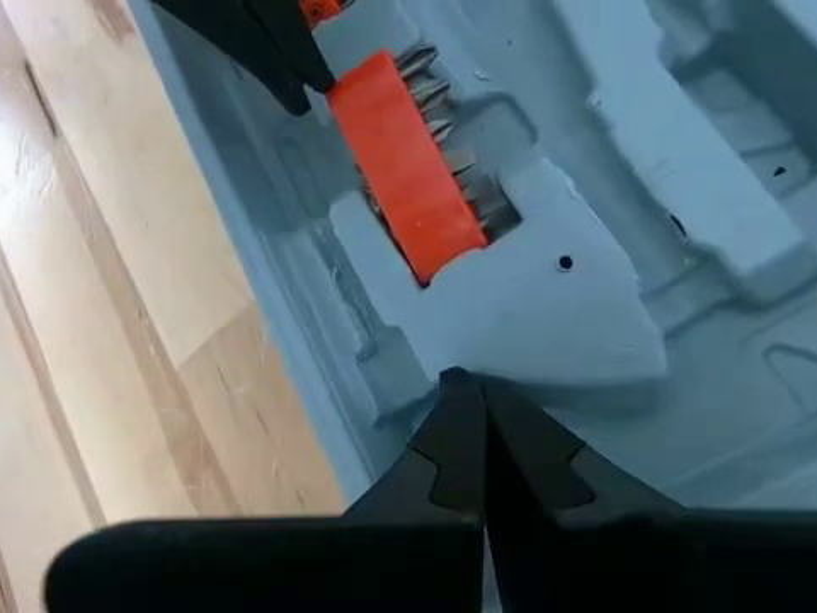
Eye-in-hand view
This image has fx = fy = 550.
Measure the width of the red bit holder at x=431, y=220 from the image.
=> ~1.6 centimetres
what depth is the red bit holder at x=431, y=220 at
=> ~11.2 centimetres
